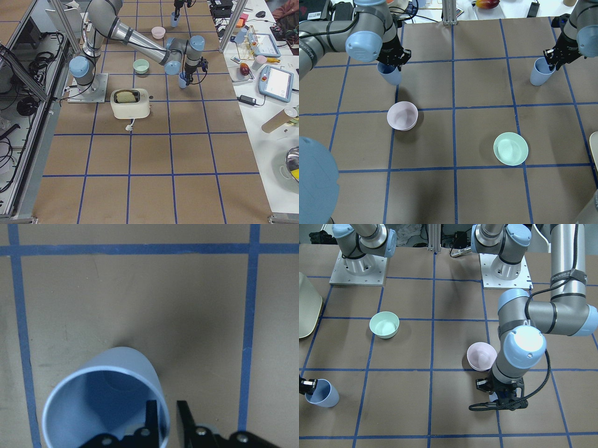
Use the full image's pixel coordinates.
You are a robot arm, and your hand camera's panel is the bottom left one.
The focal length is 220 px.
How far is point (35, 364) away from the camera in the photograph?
0.234m

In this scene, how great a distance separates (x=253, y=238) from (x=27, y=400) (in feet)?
0.957

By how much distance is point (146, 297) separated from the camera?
221 millimetres

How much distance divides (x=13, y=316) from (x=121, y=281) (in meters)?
0.118

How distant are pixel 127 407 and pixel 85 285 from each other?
0.130m

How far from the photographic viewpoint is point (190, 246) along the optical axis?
0.213 m

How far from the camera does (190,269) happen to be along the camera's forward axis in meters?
0.217

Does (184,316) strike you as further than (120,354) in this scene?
Yes

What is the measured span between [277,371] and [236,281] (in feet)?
0.358

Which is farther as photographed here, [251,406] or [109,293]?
[251,406]

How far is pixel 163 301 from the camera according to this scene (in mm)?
222

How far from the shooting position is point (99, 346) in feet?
0.755

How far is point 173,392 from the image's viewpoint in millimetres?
240

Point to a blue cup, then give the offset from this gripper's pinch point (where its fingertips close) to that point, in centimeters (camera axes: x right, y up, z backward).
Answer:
(108, 406), offset (-5.3, -1.1, -5.1)

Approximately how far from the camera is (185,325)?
0.743 feet

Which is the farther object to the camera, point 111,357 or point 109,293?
point 109,293

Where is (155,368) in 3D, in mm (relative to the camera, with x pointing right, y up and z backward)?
(5, -36, -234)

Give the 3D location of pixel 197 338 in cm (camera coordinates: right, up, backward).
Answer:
(5.0, -0.3, -22.9)
